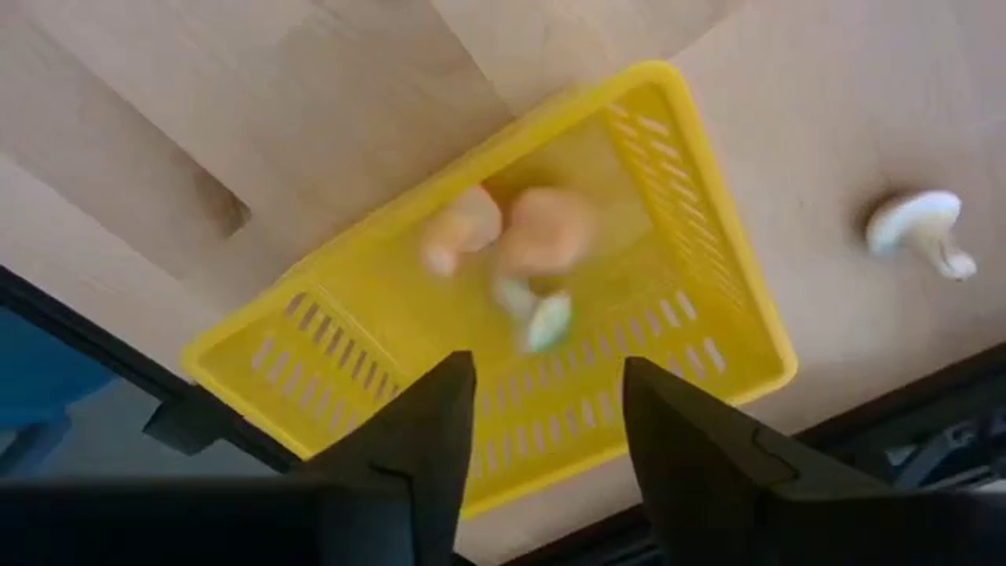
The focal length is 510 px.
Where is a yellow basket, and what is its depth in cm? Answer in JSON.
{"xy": [357, 321], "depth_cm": 20.2}
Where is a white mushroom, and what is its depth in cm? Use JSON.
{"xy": [914, 220], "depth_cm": 17.7}
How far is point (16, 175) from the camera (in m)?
0.166
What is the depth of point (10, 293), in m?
0.189
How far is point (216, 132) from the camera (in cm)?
16.2
